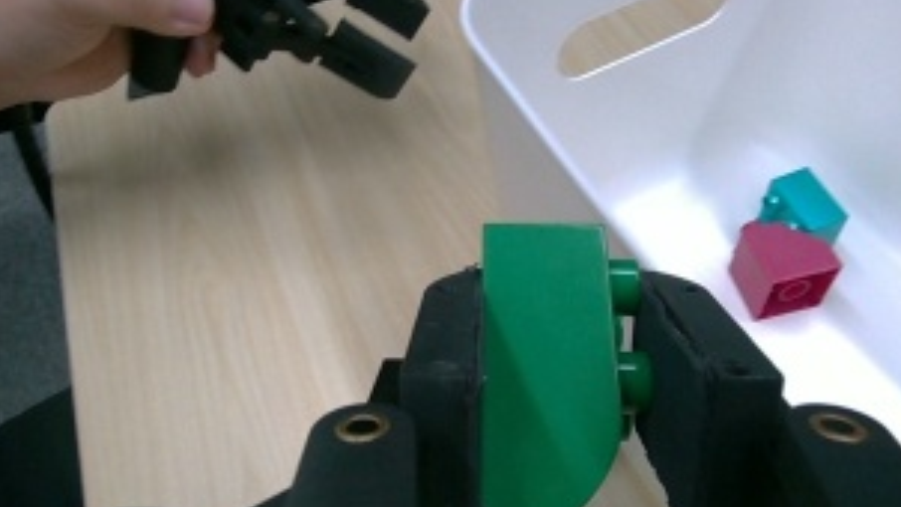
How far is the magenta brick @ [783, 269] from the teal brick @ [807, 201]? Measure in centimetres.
About 3.7 centimetres apart.
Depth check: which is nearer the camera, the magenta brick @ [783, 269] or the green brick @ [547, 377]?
That's the green brick.
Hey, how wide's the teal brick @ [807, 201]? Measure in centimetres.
Approximately 3.4 centimetres.
